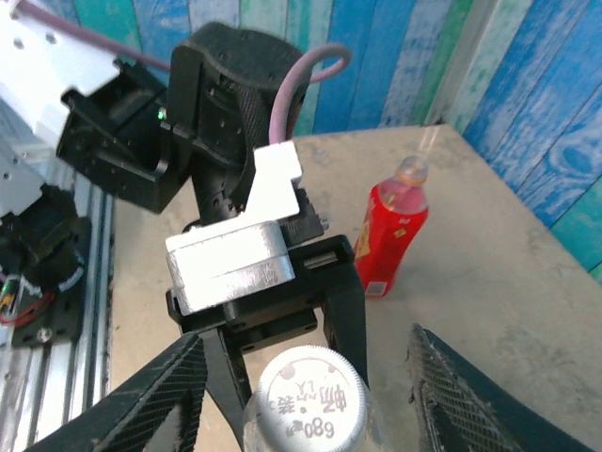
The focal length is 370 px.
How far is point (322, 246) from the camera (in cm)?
19.4
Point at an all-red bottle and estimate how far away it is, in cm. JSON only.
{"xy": [398, 207], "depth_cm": 39.0}
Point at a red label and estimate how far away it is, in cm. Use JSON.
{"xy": [388, 233], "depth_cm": 41.1}
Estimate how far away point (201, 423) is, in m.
0.392
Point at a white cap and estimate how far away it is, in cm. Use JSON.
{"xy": [310, 395], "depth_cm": 9.5}
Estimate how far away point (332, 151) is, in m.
0.733
